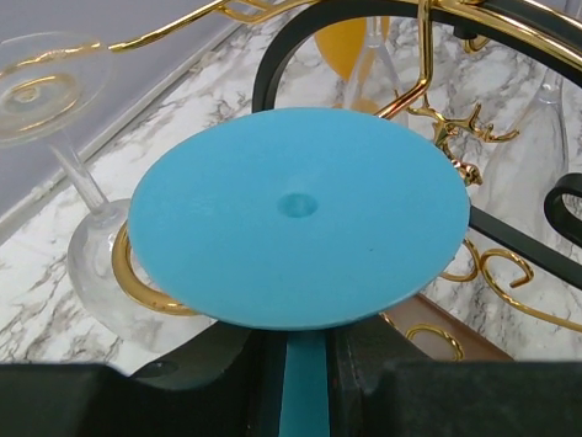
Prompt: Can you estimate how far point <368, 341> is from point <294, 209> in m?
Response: Roughly 0.034 m.

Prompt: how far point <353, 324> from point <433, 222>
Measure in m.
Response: Roughly 0.027 m.

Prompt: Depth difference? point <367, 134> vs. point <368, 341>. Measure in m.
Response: Roughly 0.038 m.

